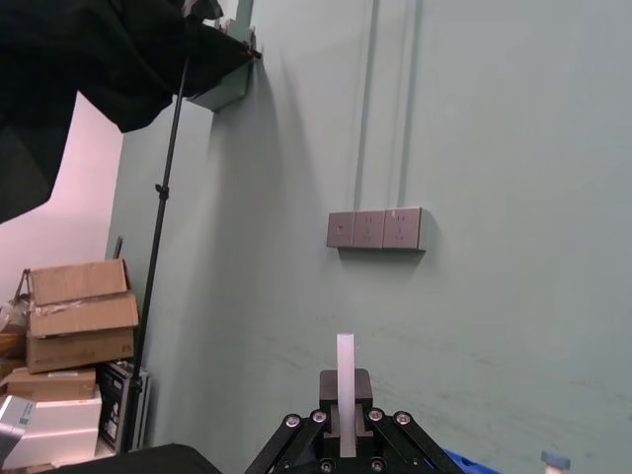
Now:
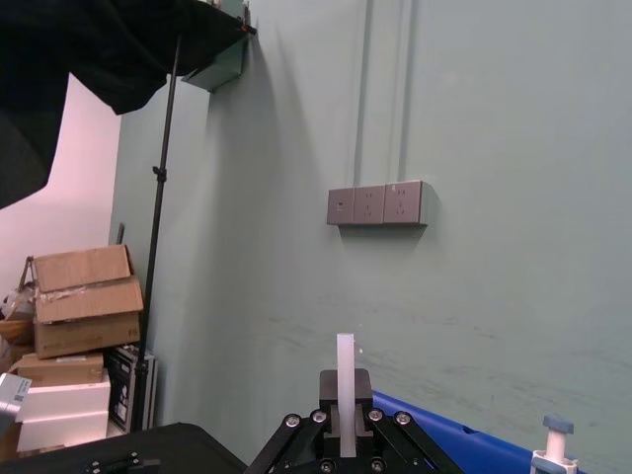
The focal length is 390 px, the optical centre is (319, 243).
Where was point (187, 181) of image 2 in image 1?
[187, 198]
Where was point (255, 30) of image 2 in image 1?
[260, 54]
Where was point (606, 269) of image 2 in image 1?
[601, 300]
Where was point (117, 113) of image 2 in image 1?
[122, 130]
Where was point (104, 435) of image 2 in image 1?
[93, 454]
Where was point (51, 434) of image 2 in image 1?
[39, 452]
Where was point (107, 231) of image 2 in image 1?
[104, 245]
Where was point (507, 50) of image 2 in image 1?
[504, 85]
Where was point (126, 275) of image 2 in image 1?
[123, 289]
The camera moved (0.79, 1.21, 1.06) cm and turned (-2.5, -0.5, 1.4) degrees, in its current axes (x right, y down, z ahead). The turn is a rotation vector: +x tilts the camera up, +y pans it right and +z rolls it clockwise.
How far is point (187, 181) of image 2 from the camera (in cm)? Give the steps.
Match in image 1: (187, 198)
Lens distortion: small
Corrected for the turn = (187, 198) rotated by (2.5, 0.5, -1.4) degrees = (189, 184)
Shift in y = 184 − 181 = 3 px, too small to triangulate
Estimated depth ≈ 163.0 cm
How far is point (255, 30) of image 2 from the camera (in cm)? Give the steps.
Match in image 1: (260, 54)
Lens distortion: small
Corrected for the turn = (260, 54) rotated by (2.5, 0.5, -1.4) degrees = (257, 34)
Shift in y = 34 − 30 = 4 px, too small to triangulate
Estimated depth ≈ 132.1 cm
